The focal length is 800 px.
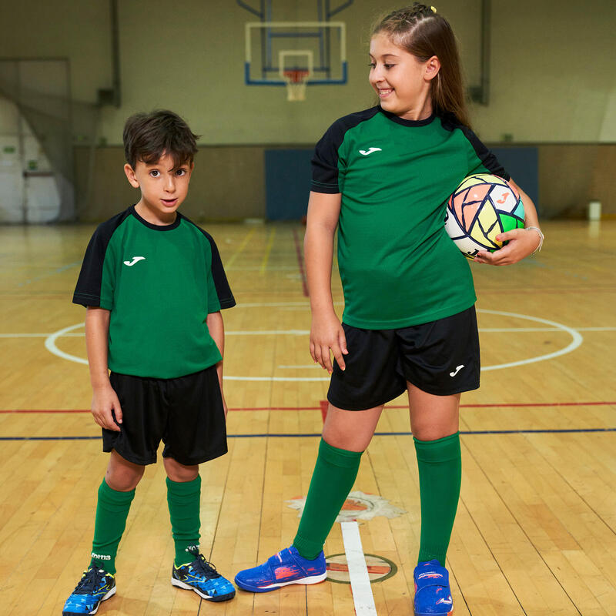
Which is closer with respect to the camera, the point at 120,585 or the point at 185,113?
the point at 120,585

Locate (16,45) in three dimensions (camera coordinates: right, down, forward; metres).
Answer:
(-6.49, -5.86, 17.73)

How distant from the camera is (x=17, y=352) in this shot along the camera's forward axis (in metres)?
5.20

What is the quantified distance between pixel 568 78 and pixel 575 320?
44.8ft

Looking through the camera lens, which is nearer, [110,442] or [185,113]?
[110,442]

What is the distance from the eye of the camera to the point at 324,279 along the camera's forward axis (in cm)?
188

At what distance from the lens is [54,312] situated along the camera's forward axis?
685 centimetres

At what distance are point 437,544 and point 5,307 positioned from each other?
597 centimetres

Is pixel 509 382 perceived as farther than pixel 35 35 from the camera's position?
No

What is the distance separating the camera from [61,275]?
953 centimetres

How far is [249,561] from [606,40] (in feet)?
60.2

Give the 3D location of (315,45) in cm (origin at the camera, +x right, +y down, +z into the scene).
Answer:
(16, -579, 1758)

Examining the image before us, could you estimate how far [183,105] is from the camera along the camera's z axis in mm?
18078

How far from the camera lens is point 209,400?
1.99 meters

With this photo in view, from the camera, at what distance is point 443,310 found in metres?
1.88

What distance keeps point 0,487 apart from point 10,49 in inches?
675

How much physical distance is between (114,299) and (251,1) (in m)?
17.1

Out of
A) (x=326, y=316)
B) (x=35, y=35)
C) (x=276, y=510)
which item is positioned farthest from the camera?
(x=35, y=35)

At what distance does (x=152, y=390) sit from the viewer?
6.34 ft

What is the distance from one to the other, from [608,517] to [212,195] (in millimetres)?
17001

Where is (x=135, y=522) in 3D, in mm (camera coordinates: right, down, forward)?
(-551, 686, 2549)

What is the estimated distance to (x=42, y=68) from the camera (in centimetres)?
1786

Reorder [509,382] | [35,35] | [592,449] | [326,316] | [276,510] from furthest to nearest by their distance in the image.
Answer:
1. [35,35]
2. [509,382]
3. [592,449]
4. [276,510]
5. [326,316]
